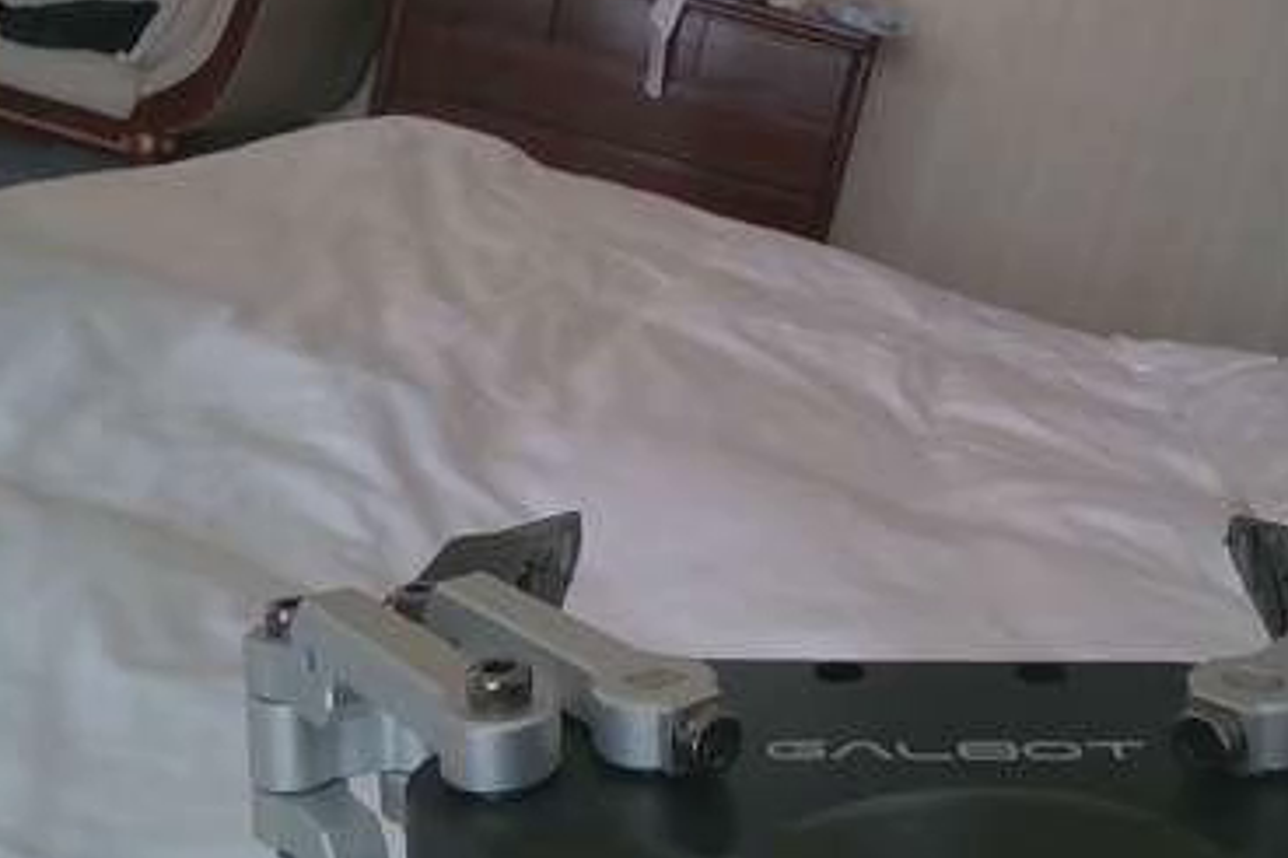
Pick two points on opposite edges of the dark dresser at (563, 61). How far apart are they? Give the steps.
True span ≈ 114.7 cm
Edges: (392, 16), (852, 139)
Span in the image = sqrt((852 - 392)^2 + (139 - 16)^2) = 476 px
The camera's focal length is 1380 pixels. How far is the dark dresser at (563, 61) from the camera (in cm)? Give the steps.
Distance = focal length * true span / span in the image = 1380 * 114.7 / 476 = 332.5 cm
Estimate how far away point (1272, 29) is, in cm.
363.3
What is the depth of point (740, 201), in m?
3.294
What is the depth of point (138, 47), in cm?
318.2
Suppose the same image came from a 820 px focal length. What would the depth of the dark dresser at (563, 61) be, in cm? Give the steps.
Distance = focal length * true span / span in the image = 820 * 114.7 / 476 = 197.6 cm
